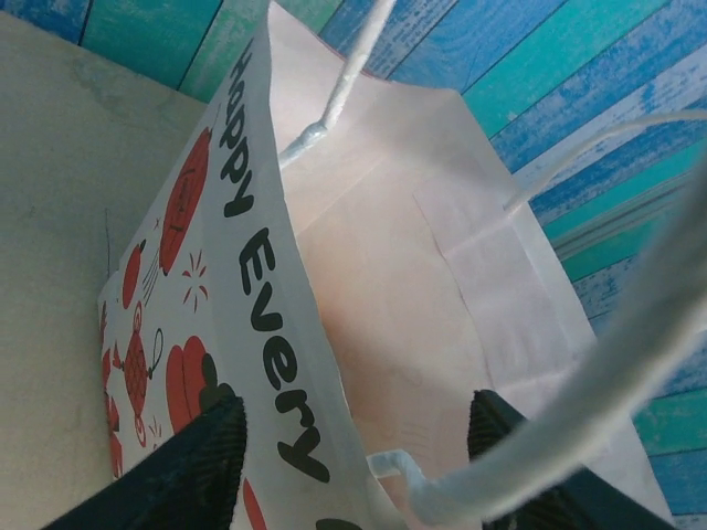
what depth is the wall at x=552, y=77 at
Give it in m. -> 0.528 metres
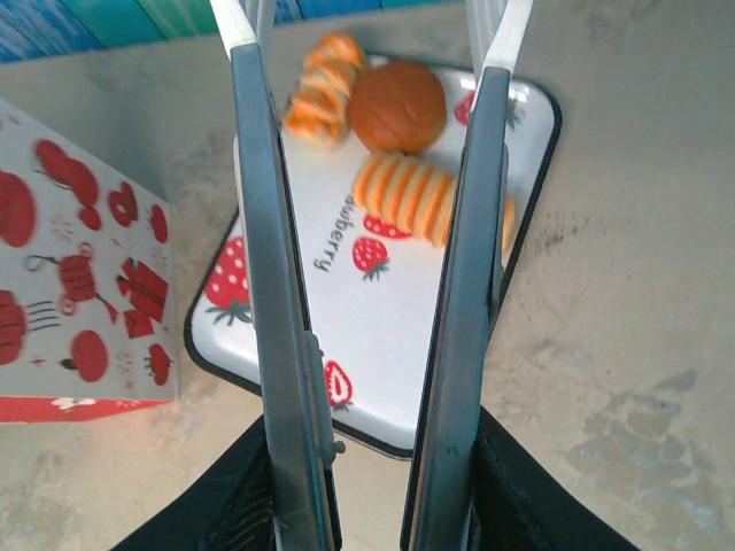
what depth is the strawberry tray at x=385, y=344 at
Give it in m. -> 0.391 metres
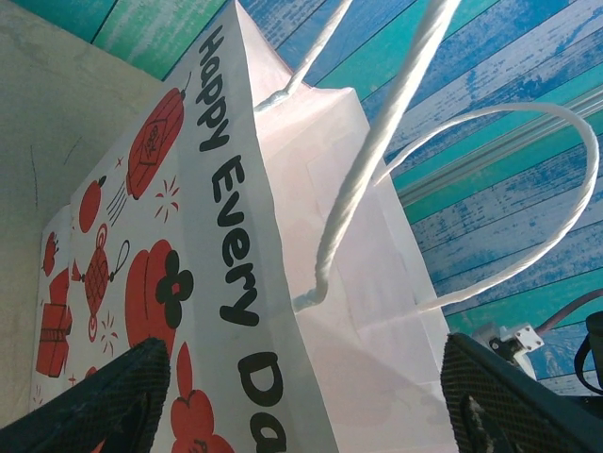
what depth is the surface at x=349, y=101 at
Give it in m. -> 0.234 metres
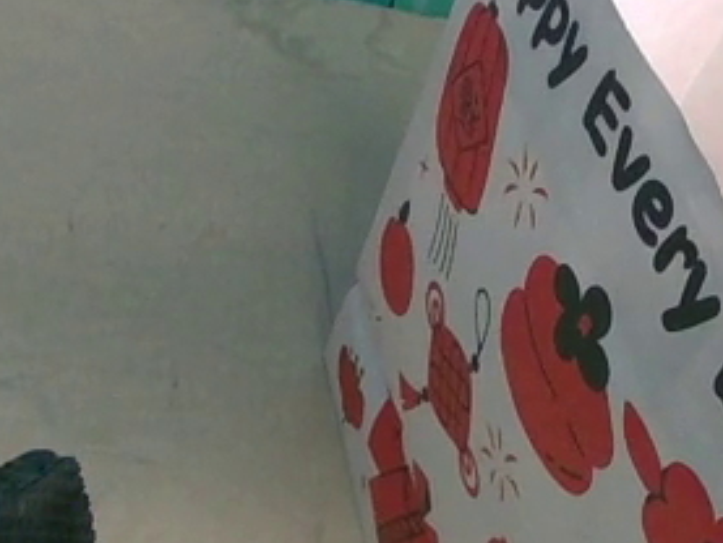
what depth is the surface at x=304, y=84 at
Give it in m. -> 0.557 metres
